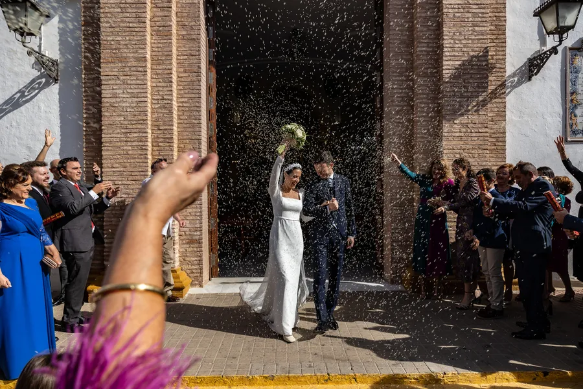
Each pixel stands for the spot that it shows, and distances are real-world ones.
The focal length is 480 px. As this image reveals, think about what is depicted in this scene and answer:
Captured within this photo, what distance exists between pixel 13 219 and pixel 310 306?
14.5 ft

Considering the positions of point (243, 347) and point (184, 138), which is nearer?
point (243, 347)

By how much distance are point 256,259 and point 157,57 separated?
5.73 metres

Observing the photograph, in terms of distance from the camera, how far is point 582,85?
8.45 m

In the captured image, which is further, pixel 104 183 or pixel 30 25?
pixel 30 25

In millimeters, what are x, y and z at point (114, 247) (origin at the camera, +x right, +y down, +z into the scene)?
(-281, 85, 758)

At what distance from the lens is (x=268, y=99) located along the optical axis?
1639cm

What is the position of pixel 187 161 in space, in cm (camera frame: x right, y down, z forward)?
(-19, -6, 86)

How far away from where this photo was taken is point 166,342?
5.60 meters

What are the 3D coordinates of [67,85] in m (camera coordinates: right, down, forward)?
(-3.91, -1.89, 8.34)

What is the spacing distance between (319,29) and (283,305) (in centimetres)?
883

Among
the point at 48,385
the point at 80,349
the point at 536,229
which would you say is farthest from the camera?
the point at 536,229

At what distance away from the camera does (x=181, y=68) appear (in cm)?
841

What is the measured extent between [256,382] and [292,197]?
7.53 ft

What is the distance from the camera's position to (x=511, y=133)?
848 cm

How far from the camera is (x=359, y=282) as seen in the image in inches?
356

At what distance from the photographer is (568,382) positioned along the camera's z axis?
15.1 feet

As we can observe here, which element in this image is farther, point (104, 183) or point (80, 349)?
point (104, 183)

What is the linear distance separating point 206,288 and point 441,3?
6402mm

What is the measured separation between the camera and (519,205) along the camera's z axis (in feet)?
17.9

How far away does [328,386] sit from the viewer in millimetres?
4637

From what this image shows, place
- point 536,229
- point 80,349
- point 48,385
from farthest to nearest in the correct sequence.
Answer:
point 536,229 → point 48,385 → point 80,349

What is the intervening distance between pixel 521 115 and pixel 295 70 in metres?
8.81
